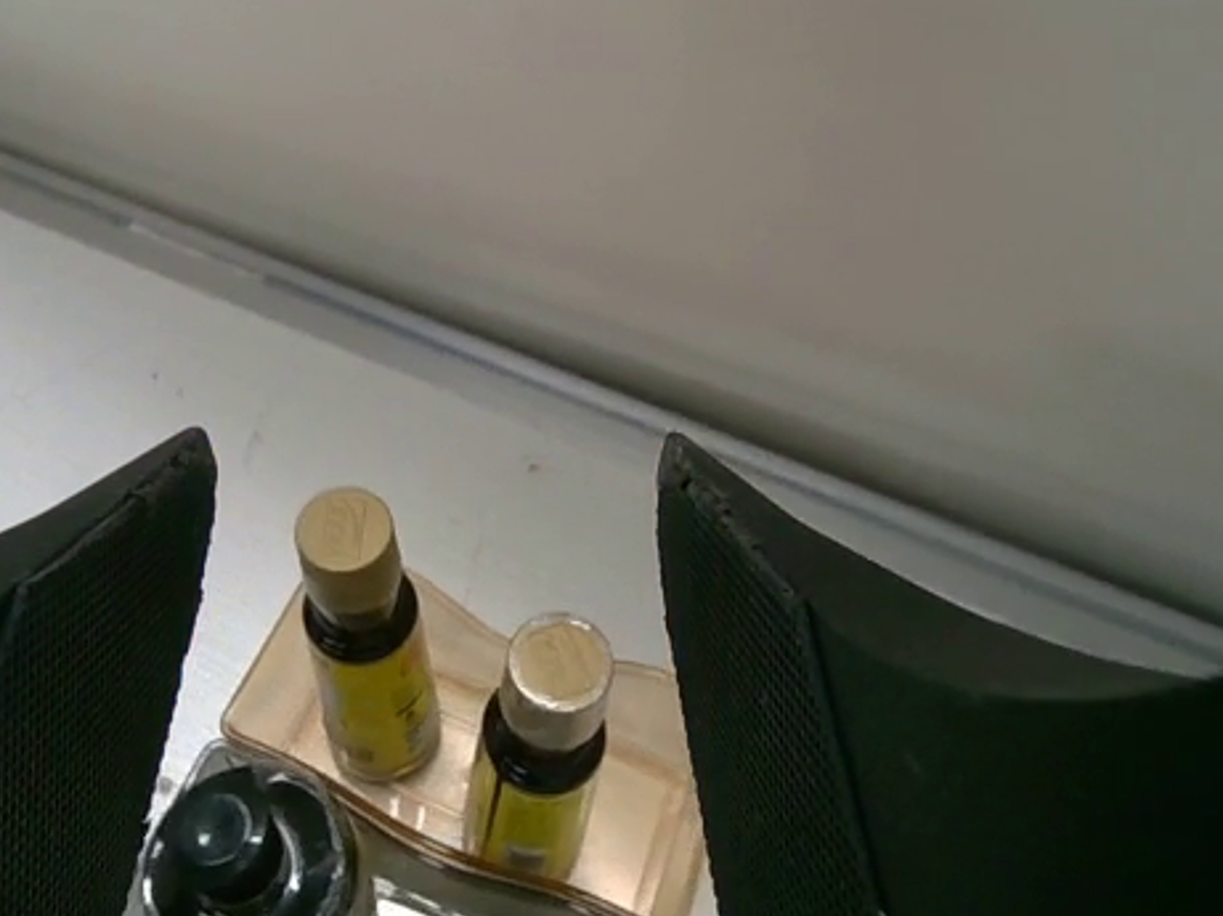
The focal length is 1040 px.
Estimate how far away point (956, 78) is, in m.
0.349
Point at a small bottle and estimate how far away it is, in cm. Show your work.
Position in the image: (359, 593)
Edge pixels: (311, 645), (417, 622)
Size in the image = sqrt((417 - 311)**2 + (645 - 622)**2) = 108 px
Physical size ~ 3.3 cm
Distance from the camera = focal length * physical size / size in the image = 1040 * 3.3 / 108 = 31.8 cm
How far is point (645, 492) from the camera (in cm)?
48.4
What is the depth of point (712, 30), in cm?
37.6
